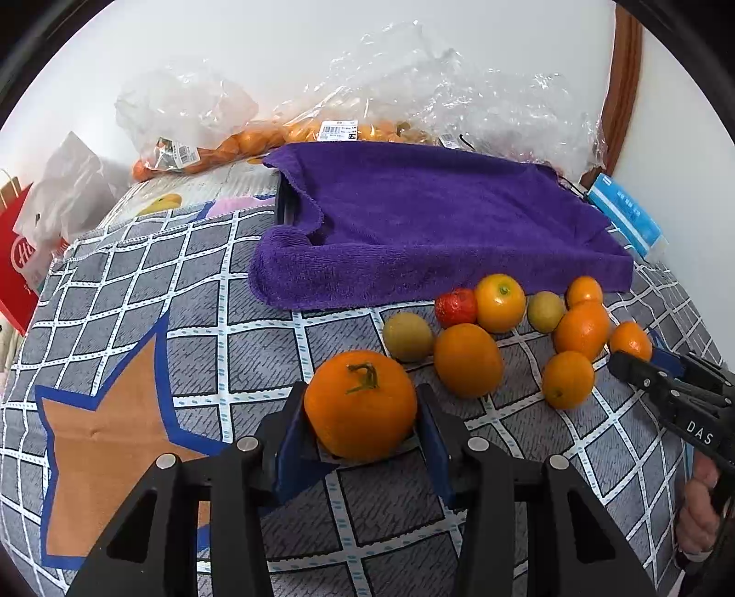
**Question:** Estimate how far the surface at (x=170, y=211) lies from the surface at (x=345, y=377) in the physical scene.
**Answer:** Just about 25.8 cm.

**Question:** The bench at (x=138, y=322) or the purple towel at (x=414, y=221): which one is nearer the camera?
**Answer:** Looks like the bench.

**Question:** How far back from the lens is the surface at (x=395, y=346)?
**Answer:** That's 12.9 cm.

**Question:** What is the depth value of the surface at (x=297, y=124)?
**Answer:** About 33.2 cm from the camera.

